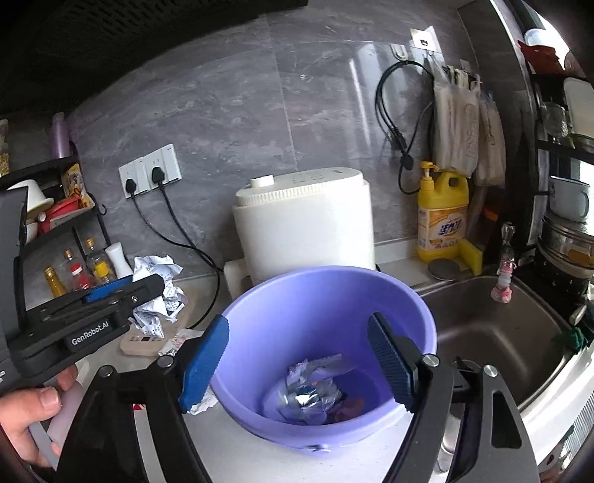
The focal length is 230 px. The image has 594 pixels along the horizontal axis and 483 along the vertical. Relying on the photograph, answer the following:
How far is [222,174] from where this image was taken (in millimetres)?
456

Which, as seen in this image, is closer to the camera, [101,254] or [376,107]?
[376,107]

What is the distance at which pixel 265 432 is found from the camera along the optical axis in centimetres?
10.3

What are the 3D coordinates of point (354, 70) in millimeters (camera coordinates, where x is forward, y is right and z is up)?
(366, 126, 404)

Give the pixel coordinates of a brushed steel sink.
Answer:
(494, 334)

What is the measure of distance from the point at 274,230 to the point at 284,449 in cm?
27.8

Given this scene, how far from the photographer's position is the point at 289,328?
0.895 feet

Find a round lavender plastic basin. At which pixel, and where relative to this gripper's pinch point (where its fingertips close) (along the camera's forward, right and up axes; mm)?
(416,316), offset (42, 101, -16)

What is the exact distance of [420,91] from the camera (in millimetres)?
378

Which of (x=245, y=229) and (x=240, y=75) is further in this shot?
(x=240, y=75)

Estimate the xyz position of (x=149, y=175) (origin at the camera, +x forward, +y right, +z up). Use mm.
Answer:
(429, -345, 184)

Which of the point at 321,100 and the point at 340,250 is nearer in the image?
the point at 340,250

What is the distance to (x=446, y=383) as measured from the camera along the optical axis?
5.6 centimetres

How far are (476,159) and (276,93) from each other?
46.9cm

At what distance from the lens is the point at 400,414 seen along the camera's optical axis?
103 millimetres

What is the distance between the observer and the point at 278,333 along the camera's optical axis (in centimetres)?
26.6

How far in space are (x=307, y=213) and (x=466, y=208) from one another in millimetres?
439

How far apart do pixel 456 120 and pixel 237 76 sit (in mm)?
489

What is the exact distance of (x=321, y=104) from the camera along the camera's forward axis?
40.4 cm
